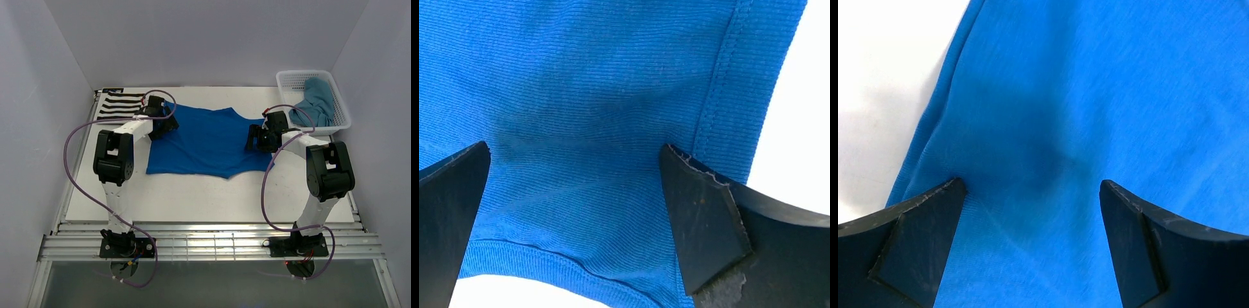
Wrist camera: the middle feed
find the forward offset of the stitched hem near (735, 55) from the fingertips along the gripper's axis 1.6 cm
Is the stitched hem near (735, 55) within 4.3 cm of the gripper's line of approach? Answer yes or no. no
